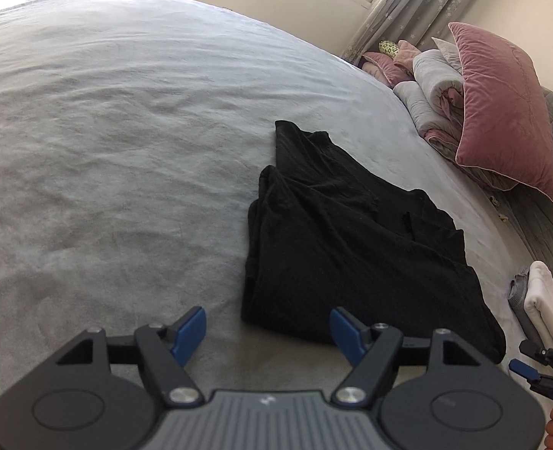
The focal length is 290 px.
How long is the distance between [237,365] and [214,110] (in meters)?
0.29

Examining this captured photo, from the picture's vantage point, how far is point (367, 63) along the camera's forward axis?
5.987 ft

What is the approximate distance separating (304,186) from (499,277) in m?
0.48

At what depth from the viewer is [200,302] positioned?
166 millimetres

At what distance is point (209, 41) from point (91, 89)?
384 millimetres

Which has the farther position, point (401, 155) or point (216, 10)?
point (216, 10)

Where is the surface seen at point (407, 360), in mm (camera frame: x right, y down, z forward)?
(48, 47, 86)

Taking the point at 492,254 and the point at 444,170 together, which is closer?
the point at 492,254

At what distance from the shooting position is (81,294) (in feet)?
0.43

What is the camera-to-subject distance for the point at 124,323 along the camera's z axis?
0.440 ft

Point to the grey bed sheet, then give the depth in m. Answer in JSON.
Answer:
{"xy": [117, 147], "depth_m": 0.216}

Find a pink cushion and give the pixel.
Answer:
[507,105]

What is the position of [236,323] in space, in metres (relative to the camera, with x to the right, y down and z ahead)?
(-0.025, 0.061, 0.168)

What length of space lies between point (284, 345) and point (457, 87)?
3.169ft

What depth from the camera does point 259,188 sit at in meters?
0.26

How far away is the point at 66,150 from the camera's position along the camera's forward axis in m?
0.19

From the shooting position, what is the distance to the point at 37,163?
0.539ft

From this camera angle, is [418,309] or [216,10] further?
[216,10]

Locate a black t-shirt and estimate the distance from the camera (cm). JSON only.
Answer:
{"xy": [350, 235], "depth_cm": 26.5}

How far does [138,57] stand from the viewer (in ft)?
1.14
